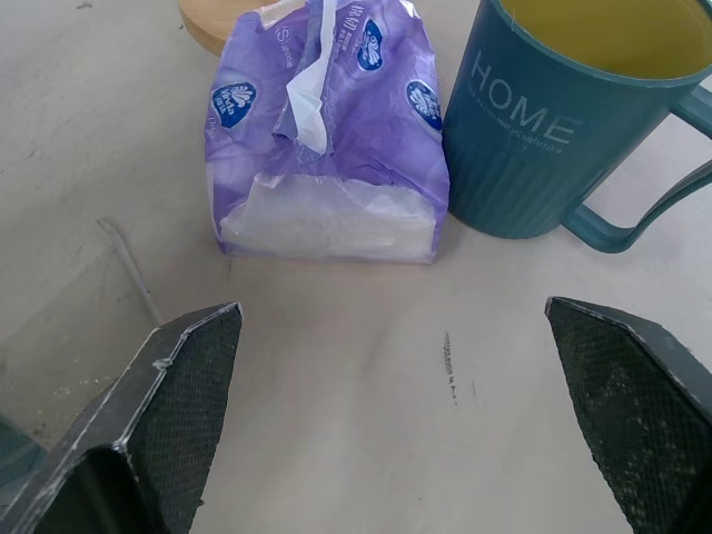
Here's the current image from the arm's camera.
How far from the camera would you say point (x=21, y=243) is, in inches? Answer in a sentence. It's about 7.2 inches away.
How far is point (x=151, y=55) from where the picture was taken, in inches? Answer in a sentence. Its depth is about 9.4 inches.
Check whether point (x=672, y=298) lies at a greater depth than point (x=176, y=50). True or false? False.
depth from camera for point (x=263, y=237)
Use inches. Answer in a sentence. I'd say 6.8 inches.
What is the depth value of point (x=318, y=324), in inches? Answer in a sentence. It's about 6.8 inches away.
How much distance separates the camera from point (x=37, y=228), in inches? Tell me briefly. Approximately 7.3 inches.
